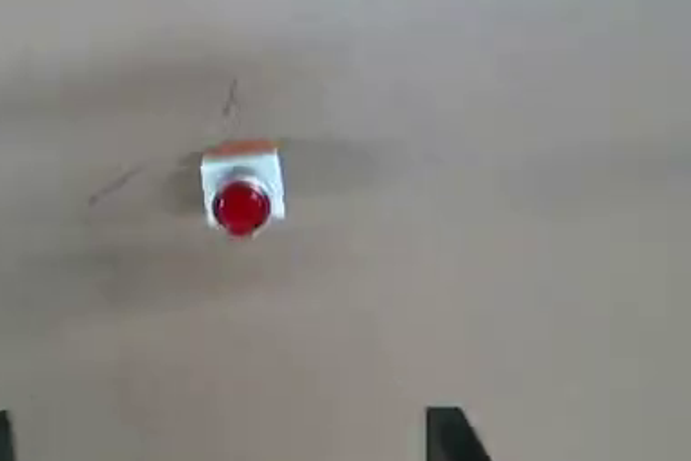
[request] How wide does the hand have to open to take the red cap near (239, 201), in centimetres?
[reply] 2.4cm, roughly.
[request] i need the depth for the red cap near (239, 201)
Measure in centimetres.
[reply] That's 30.1cm.
